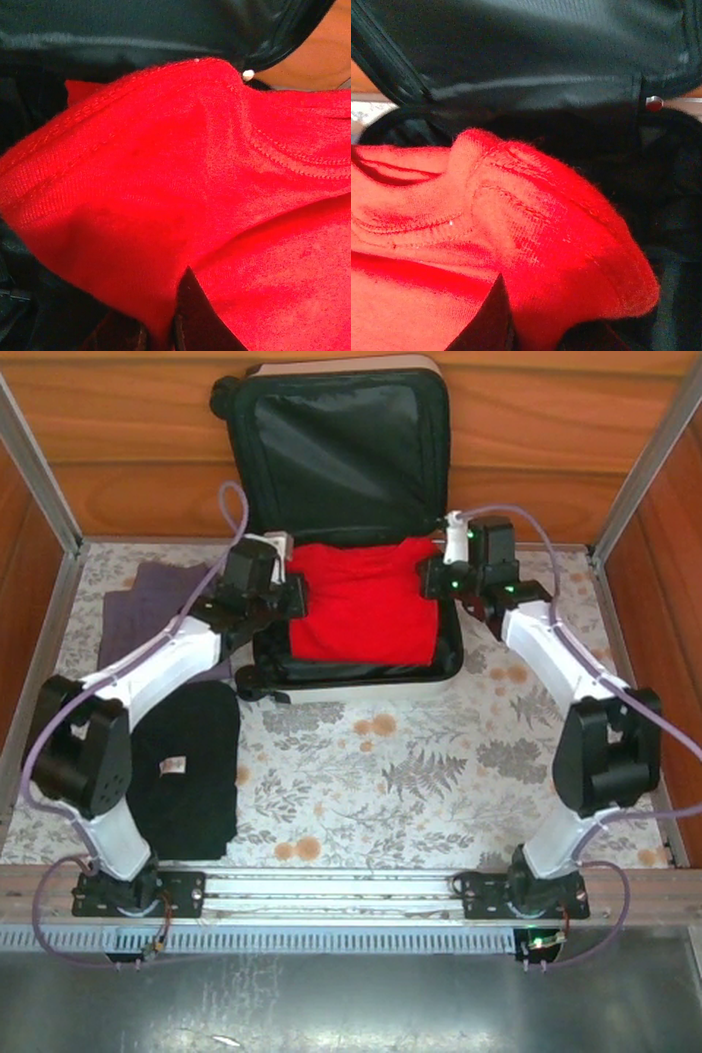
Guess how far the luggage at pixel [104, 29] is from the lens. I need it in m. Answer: 0.247
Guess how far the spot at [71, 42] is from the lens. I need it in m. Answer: 0.240
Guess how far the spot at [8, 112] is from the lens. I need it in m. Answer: 0.221
